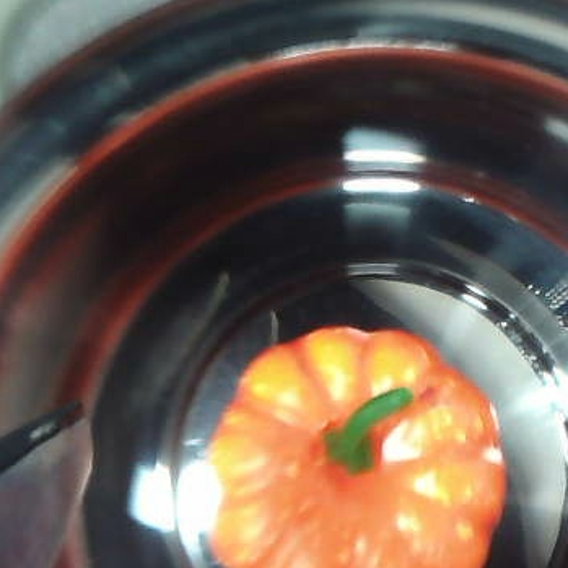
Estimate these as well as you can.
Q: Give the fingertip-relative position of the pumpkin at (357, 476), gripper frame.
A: 0.002 m to the right, 0.029 m down, 0.024 m forward
